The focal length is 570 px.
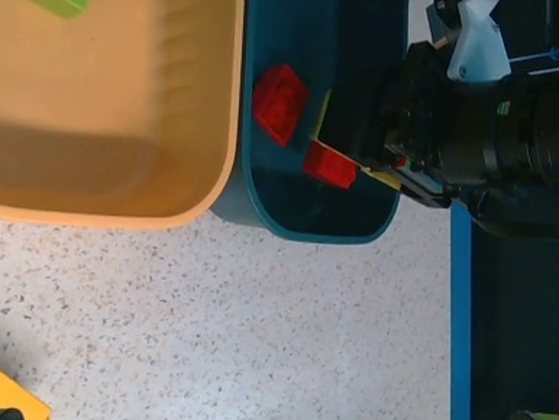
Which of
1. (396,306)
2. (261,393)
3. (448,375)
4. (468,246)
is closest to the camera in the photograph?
(261,393)

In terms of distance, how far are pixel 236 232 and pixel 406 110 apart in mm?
150

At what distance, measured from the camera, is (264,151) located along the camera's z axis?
40.8 cm

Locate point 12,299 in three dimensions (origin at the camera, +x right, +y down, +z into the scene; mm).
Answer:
(-136, 45, 279)

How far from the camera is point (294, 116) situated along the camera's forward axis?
406mm

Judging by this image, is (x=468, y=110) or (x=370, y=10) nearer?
(x=468, y=110)

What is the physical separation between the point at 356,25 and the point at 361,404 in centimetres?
32.6

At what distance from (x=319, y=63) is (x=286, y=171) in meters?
0.096

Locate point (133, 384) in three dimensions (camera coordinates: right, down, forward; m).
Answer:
(-0.087, 0.105, 0.331)

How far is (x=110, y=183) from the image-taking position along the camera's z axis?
31.8cm

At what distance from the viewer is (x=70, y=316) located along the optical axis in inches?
11.89

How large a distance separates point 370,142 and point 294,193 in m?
0.117

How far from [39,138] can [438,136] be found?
0.210 metres

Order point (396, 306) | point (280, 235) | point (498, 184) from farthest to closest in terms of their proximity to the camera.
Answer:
point (396, 306) > point (280, 235) > point (498, 184)

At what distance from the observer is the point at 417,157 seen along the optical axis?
1.002 ft

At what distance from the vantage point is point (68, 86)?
300 mm

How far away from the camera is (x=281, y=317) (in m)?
0.428

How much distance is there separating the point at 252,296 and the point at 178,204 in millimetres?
137

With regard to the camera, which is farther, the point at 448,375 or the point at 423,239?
the point at 448,375

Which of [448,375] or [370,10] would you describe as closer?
[370,10]

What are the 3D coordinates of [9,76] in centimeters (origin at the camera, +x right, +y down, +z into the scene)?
(-13.4, -6.7, 27.7)

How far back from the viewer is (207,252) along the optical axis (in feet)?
1.229

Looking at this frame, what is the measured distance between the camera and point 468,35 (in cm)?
32.9
